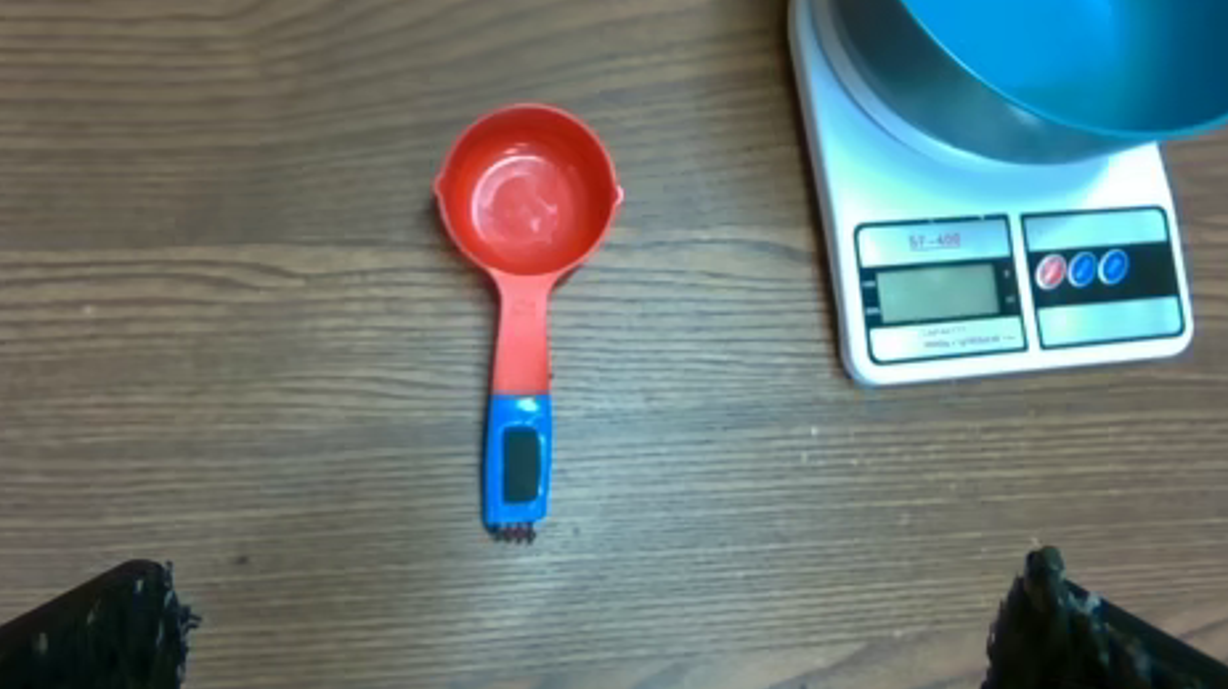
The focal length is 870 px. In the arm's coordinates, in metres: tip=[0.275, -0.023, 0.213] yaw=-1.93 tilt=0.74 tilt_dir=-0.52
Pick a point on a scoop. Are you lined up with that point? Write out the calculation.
Scoop: pixel (526, 184)
Going straight down, the gripper lands at: (504, 568)
Error right in the picture ≈ 0.002 m
Error up in the picture ≈ 0.141 m
Picture right, in the arm's axes = (cos(yaw), sin(yaw)) = (cos(-1.93), sin(-1.93)) = (-0.352, -0.936)
Picture up, in the arm's axes = (-sin(yaw), cos(yaw)) = (0.936, -0.352)
Move = error right × picture right + error up × picture up = 0.002 × (-0.352, -0.936) + 0.141 × (0.936, -0.352) = (0.131, -0.052) m
Target = tip + move = (0.275, -0.023) + (0.131, -0.052) = (0.406, -0.075) m
Length of the move = √(0.131² + (-0.052)²) = 0.141 m
Lined up (within 0.02 m)? 0.141 ≥ 0.02, so no
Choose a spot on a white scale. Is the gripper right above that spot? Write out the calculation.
White scale: pixel (1003, 263)
Going straight down, the gripper lands at: (504, 568)
Error right in the picture ≈ 0.192 m
Error up in the picture ≈ 0.118 m
Picture right, in the arm's axes = (cos(yaw), sin(yaw)) = (cos(-1.93), sin(-1.93)) = (-0.352, -0.936)
Picture up, in the arm's axes = (-sin(yaw), cos(yaw)) = (0.936, -0.352)
Move = error right × picture right + error up × picture up = 0.192 × (-0.352, -0.936) + 0.118 × (0.936, -0.352) = (0.043, -0.221) m
Target = tip + move = (0.275, -0.023) + (0.043, -0.221) = (0.318, -0.244) m
Length of the move = √(0.043² + (-0.221)²) = 0.225 m
Lined up (within 0.02 m)? 0.225 ≥ 0.02, so no
